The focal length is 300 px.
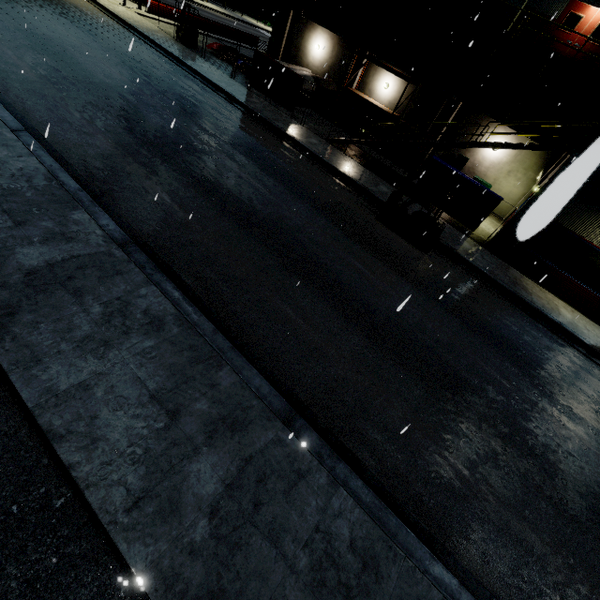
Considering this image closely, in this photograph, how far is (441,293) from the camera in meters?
10.7

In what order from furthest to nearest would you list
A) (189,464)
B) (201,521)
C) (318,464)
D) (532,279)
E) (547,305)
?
(532,279), (547,305), (318,464), (189,464), (201,521)

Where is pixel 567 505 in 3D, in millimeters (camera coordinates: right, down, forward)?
(5667, 4357, 6352)

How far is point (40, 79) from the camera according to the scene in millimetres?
10828

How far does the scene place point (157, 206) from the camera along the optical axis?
8.23 metres

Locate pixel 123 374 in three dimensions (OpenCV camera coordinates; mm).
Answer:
(-2738, 1155, 4648)

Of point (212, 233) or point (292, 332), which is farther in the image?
point (212, 233)

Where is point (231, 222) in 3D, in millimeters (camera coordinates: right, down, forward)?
(-2067, -2320, 9000)

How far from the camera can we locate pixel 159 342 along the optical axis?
5.23 meters

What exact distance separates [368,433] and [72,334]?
5462 millimetres

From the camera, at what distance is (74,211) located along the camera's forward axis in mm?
6625

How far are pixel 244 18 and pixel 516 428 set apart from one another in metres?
73.1

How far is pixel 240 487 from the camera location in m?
4.18

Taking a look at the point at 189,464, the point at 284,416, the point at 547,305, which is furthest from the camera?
the point at 547,305

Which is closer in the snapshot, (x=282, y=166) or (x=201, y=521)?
(x=201, y=521)

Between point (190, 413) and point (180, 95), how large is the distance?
16.5 m

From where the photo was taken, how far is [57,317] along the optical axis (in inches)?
192

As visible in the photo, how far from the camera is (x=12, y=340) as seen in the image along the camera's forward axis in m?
4.41

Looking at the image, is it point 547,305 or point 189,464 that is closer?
point 189,464

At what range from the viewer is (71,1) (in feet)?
64.8

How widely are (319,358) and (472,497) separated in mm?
3857

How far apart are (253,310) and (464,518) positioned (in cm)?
563

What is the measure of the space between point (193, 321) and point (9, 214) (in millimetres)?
4263
